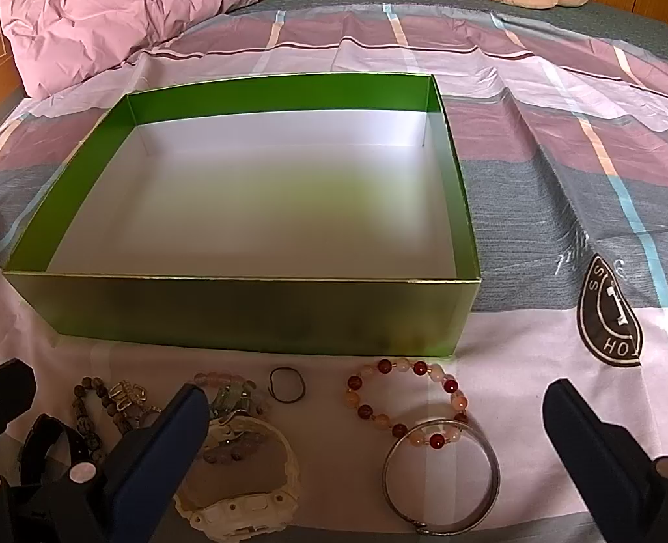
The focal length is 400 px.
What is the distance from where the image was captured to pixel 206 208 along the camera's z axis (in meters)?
0.307

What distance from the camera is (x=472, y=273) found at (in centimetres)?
17.1

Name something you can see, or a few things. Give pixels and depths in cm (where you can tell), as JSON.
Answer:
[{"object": "box", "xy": [247, 314], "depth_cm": 19.3}, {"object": "white watch", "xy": [239, 489]}, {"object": "silver bangle", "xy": [440, 475]}]

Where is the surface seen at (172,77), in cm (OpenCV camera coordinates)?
(-23.5, -27.1, 48.9)

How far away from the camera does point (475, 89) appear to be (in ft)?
1.361

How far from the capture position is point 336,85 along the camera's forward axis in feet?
0.982

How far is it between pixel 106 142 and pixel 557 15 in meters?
0.956

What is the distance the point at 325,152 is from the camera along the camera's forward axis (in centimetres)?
34.0

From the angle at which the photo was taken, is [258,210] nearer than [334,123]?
Yes

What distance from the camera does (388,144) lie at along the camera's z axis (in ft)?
1.115

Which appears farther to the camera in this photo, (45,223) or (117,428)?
(45,223)

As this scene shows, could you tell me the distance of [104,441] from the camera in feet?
0.639

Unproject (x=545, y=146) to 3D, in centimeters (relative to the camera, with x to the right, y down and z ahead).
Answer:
(18.4, -11.2, 30.7)

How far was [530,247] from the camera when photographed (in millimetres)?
264

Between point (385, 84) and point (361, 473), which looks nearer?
point (361, 473)

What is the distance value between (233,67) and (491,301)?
457 mm

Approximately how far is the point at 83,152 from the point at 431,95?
0.278 m

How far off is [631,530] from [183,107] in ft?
1.262
